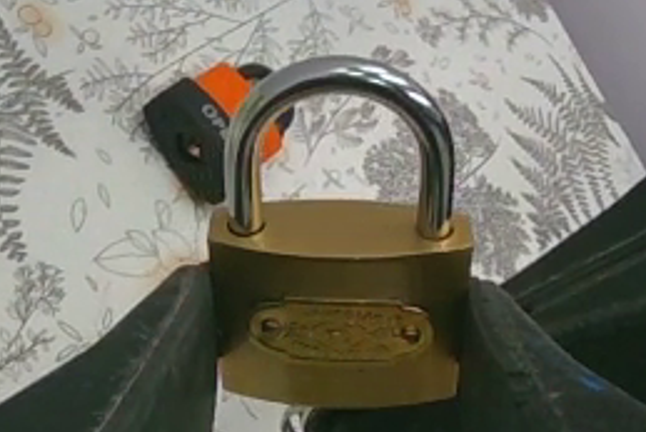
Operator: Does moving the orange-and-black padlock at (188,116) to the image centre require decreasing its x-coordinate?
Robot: no
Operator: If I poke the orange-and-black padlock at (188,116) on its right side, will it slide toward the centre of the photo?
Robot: no
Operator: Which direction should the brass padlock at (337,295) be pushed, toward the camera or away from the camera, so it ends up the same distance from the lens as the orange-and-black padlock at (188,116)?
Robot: away from the camera
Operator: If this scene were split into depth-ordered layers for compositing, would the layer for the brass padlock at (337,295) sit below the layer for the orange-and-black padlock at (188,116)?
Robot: no
